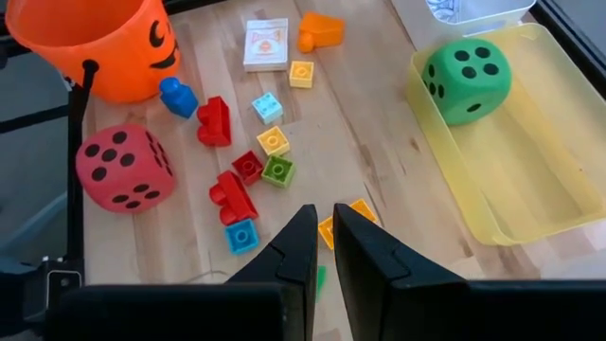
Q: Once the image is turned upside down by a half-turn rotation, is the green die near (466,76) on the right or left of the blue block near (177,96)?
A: left
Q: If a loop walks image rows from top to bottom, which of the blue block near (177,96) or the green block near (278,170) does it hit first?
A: the blue block
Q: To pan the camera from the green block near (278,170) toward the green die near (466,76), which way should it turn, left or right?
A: right
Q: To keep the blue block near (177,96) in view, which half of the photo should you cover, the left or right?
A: right
